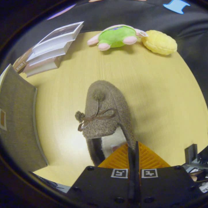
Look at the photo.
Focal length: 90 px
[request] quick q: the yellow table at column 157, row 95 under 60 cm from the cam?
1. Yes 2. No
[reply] 1
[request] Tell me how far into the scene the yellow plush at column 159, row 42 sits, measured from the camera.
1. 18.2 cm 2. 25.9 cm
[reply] 2
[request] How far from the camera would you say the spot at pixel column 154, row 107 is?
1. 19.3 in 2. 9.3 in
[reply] 2
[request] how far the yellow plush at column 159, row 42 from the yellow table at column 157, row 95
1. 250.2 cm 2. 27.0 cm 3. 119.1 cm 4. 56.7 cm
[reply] 2
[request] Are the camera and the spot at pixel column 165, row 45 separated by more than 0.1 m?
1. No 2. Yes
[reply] 2
